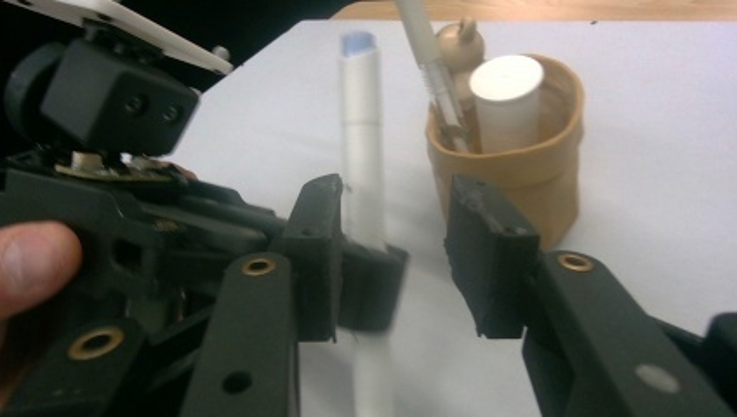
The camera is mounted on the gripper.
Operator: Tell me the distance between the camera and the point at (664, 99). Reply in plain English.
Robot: 244 millimetres.
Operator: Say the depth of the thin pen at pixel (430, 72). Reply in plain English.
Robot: 170 millimetres or so.
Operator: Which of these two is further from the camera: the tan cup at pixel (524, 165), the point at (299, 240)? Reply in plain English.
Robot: Farther: the tan cup at pixel (524, 165)
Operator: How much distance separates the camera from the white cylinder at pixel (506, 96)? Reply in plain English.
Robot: The white cylinder at pixel (506, 96) sits about 138 millimetres away.
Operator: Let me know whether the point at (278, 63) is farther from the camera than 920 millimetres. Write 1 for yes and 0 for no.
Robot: 0
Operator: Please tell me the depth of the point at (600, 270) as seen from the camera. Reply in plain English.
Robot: 71 millimetres or so.
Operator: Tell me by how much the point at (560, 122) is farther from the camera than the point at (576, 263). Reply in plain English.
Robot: The gap is 108 millimetres.
